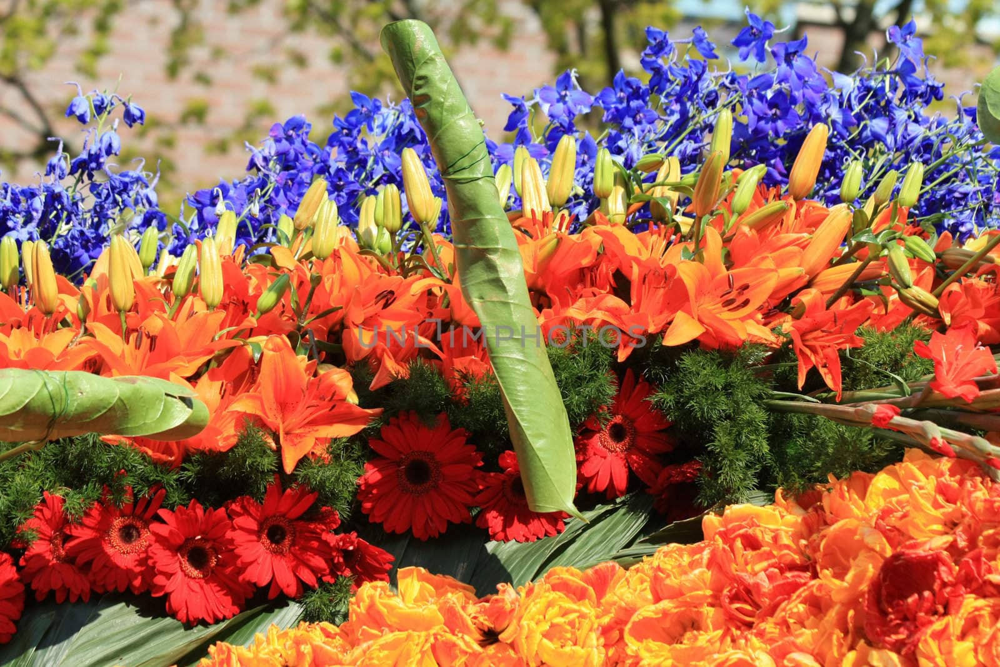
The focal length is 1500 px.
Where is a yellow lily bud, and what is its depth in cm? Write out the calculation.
Position in the image: (120, 275)
Edges: (117, 234), (123, 311)
Size in pixels = sqrt((123 - 117)**2 + (311 - 234)**2) = 77 px
Actual size ~ 6.9 cm
Depth = focal length * actual size / size in pixels = 1500 * 6.9 / 77 = 134.4 cm
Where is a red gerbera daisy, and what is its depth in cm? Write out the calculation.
Position in the image: (419, 477)
Edges: (385, 529), (456, 429)
Size in pixels = sqrt((456 - 385)**2 + (529 - 429)**2) = 123 px
Actual size ~ 10.8 cm
Depth = focal length * actual size / size in pixels = 1500 * 10.8 / 123 = 131.7 cm
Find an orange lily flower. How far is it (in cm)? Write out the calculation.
Position in the image: (301, 402)
Edges: (261, 372), (347, 436)
Size in pixels = sqrt((347 - 261)**2 + (436 - 372)**2) = 107 px
Actual size ~ 9.2 cm
Depth = focal length * actual size / size in pixels = 1500 * 9.2 / 107 = 129.0 cm
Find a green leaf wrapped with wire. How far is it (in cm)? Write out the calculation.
Position in the image: (489, 268)
Edges: (413, 20), (569, 512)
Size in pixels = sqrt((569 - 413)**2 + (512 - 20)**2) = 516 px
Actual size ~ 42.6 cm
Depth = focal length * actual size / size in pixels = 1500 * 42.6 / 516 = 123.8 cm
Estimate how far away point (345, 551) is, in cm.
131.0
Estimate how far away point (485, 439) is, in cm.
134.3
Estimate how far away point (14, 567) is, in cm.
128.5
